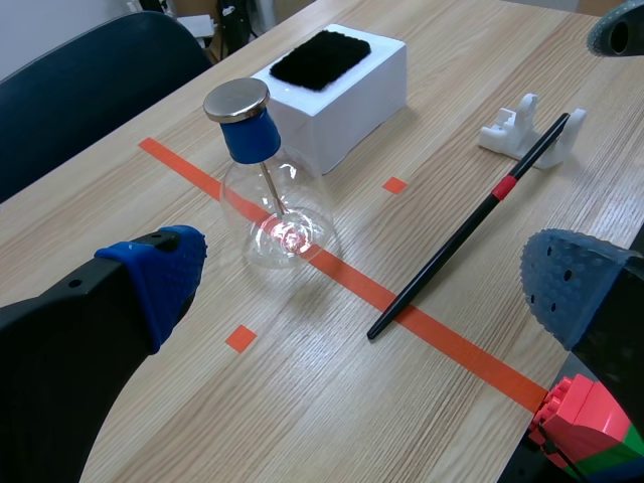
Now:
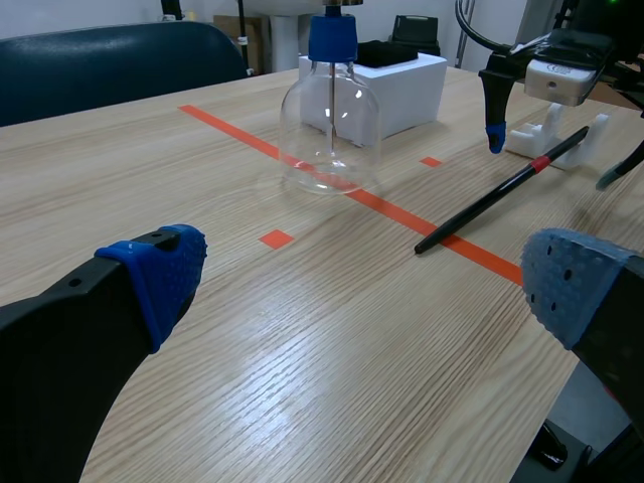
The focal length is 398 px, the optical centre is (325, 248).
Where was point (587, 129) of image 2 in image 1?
[564, 119]
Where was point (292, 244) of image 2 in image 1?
[255, 343]
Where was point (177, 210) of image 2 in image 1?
hidden
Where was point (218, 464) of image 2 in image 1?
out of view
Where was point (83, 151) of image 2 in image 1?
[60, 238]
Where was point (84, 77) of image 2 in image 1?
[42, 126]
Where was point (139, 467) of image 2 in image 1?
out of view
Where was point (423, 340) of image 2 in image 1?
[368, 454]
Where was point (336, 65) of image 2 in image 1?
[260, 159]
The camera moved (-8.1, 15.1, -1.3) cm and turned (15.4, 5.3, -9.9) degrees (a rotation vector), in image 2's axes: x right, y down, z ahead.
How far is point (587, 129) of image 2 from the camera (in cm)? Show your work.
Same point in image 1: (564, 119)
Lens distortion: small
Without the rotation = (564, 119) rotated by (-15.4, -5.3, 9.9) degrees = (517, 269)
Disparity in y = 269 - 129 = 140 px
Pixels from centre = 269 - 248 = 21 px
Depth = (focal length * move down - pixels from centre * move ahead) / disparity = (398 * 15.1 - 21 * (-1.3)) / 140 = (6009.8 - (-27.3)) / 140 = 6037.1 / 140 = 43.1 cm
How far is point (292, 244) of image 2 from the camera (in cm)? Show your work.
Same point in image 1: (255, 343)
Lens distortion: small
Without the rotation = (255, 343) rotated by (-15.4, -5.3, 9.9) degrees = (179, 451)
Disparity in y = 451 - 244 = 207 px
Pixels from centre = 451 - 248 = 203 px
Depth = (focal length * move down - pixels from centre * move ahead) / disparity = (398 * 15.1 - 203 * (-1.3)) / 207 = (6009.8 - (-263.9)) / 207 = 6273.7 / 207 = 30.3 cm
